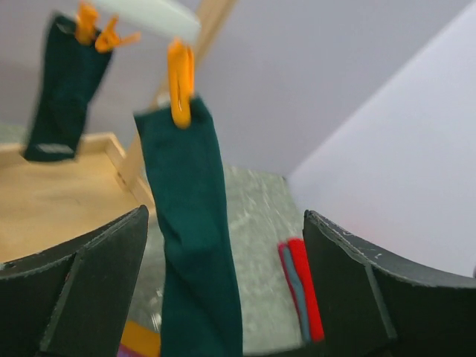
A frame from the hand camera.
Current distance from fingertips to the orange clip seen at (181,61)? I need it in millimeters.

about 133 mm

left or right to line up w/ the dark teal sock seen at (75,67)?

left

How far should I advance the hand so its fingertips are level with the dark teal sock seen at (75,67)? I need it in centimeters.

about 24.7 cm

